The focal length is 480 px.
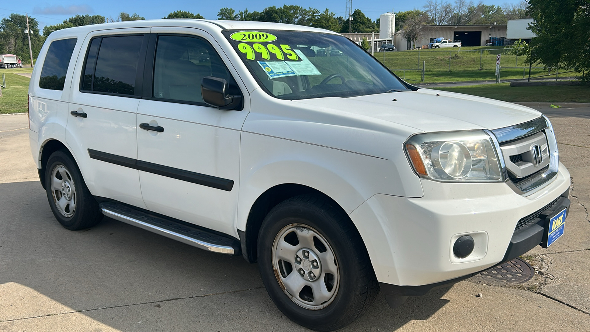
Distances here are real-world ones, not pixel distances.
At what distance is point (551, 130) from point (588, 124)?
875 cm

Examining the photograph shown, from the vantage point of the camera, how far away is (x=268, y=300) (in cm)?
344

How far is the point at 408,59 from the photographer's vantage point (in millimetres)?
46344

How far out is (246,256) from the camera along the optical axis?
3295 mm

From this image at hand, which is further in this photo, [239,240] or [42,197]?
[42,197]

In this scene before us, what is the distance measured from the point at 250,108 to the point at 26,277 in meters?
2.40

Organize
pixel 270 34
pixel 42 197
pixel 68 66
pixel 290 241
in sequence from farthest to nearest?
1. pixel 42 197
2. pixel 68 66
3. pixel 270 34
4. pixel 290 241

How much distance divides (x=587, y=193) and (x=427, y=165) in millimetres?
4312

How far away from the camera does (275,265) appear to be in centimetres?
309

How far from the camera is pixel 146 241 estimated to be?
184 inches

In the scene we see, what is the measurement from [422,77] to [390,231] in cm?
3042

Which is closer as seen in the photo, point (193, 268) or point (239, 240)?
point (239, 240)

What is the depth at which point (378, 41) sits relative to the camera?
251 feet

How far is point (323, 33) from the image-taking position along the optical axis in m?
4.26

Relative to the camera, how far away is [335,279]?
2.81m

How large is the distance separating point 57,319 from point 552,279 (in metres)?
3.60

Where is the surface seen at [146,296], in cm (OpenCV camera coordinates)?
(-110, 96, 354)

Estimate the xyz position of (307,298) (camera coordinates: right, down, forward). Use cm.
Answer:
(8, 85, 306)

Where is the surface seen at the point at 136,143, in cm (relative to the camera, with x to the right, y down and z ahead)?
(-127, -18, 382)

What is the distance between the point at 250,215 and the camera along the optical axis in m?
3.16

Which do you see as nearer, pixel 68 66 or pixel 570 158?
pixel 68 66

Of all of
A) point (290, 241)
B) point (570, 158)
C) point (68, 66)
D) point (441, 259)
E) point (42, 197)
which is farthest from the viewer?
point (570, 158)

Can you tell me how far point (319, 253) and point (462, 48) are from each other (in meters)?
62.9
